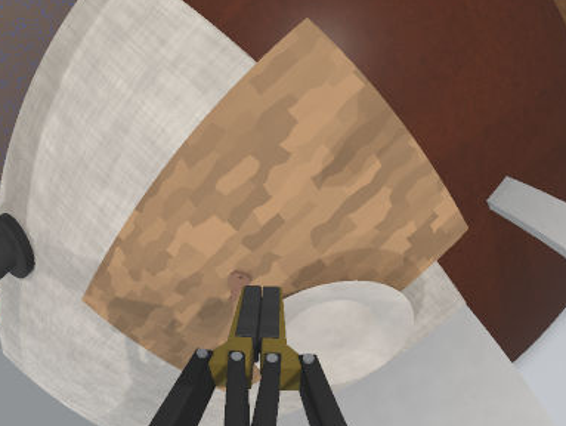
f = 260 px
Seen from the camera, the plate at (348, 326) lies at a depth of 10.0 inches.
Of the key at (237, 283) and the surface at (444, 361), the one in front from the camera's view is the key at (237, 283).
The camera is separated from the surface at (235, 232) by 8.3 inches.
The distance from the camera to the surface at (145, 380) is 12.3 inches.
